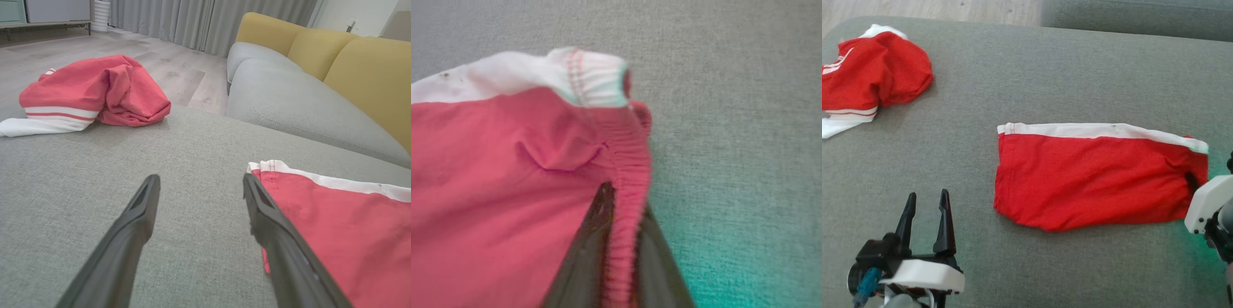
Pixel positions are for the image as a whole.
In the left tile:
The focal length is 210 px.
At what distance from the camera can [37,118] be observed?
259 millimetres

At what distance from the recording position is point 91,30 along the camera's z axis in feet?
8.379

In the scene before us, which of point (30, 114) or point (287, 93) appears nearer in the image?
point (30, 114)

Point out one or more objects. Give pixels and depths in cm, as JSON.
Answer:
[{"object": "grey sofa", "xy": [291, 98], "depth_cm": 72.3}]

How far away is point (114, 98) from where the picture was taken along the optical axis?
259 mm

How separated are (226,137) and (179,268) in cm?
22.3

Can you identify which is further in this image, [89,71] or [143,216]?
[89,71]

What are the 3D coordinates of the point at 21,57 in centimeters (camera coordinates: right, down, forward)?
(-132.8, -70.2, 145.5)

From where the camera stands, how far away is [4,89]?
1046 millimetres

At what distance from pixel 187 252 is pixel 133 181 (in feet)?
0.304

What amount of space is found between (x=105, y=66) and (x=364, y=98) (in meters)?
1.197

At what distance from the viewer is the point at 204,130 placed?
345 mm

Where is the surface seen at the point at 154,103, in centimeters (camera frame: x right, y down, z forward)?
(-7.5, -7.4, 31.1)

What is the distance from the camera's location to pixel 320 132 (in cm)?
60.7

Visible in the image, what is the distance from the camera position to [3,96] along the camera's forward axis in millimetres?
987

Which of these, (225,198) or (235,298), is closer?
(235,298)

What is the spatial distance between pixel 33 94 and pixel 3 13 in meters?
1.983

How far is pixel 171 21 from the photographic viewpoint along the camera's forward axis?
3.357 metres
